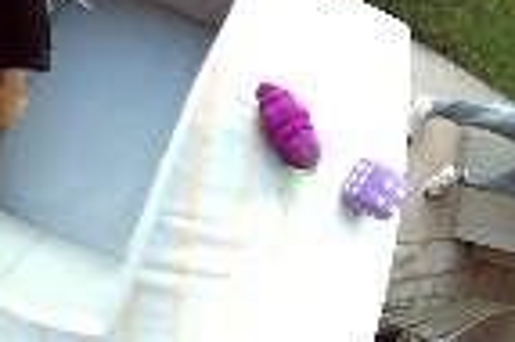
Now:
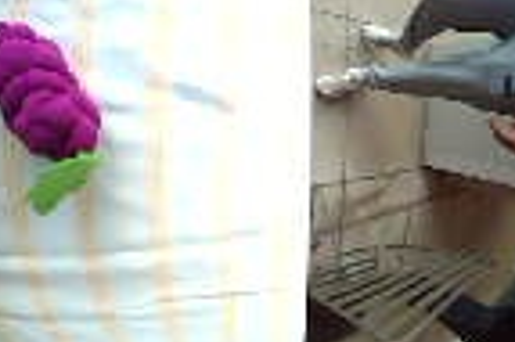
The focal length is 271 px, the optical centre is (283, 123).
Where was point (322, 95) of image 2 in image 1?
hidden
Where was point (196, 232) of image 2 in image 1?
[339, 227]
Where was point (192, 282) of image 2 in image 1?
[329, 262]
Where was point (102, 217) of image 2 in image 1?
[294, 209]
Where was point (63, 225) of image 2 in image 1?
[269, 210]
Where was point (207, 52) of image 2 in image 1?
[360, 123]
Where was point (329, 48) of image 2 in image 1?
hidden
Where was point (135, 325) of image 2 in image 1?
[285, 291]
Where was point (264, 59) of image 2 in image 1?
[385, 131]
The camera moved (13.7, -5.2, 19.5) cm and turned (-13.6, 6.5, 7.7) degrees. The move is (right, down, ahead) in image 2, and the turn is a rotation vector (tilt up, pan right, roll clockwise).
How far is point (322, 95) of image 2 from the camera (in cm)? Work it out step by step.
In image 1: hidden, so can't triangulate
Depth by eye ≈ 122.0 cm
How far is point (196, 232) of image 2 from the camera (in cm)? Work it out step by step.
In image 1: (339, 227)
Lens distortion: too large to triangulate
Depth by eye ≈ 24.2 cm
